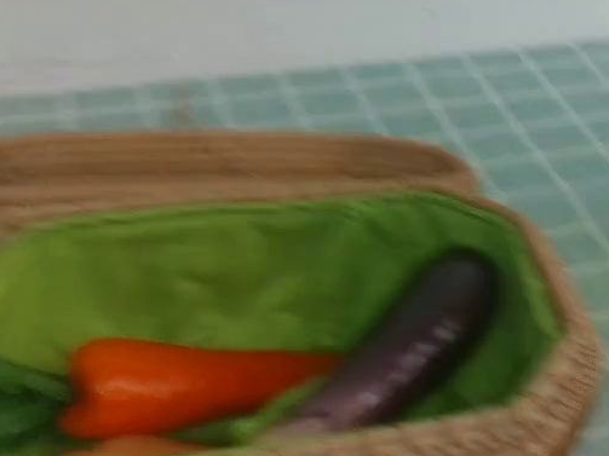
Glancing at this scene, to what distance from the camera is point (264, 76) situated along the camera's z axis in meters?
0.81

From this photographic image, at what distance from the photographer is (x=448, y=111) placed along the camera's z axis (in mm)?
773

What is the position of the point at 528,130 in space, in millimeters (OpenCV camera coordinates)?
(156, -69, 756)

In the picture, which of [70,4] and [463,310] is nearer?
[463,310]

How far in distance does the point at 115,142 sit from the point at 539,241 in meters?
0.27

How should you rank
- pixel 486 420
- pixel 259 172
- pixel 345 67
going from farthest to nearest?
pixel 345 67
pixel 259 172
pixel 486 420

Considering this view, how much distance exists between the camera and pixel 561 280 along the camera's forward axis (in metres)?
0.42

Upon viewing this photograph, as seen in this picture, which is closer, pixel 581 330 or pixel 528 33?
pixel 581 330

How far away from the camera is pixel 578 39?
2.864 ft

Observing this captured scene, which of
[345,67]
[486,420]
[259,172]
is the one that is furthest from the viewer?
[345,67]

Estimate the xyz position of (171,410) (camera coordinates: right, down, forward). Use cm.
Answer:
(-5.2, 7.3, 45.5)

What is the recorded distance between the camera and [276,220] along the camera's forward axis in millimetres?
475

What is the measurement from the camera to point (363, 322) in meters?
0.49

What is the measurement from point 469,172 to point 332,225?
12.9cm

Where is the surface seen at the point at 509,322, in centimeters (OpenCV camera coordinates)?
(8.2, 3.9, 43.9)

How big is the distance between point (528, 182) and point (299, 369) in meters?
0.28

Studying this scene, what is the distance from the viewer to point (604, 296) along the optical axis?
0.61 meters

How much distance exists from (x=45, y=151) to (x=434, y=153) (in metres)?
0.21

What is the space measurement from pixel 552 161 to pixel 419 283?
30.1 cm

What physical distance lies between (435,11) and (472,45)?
4.8 cm

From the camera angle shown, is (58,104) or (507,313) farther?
(58,104)

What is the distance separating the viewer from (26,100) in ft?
2.51

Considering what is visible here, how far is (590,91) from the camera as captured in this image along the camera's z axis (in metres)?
0.80
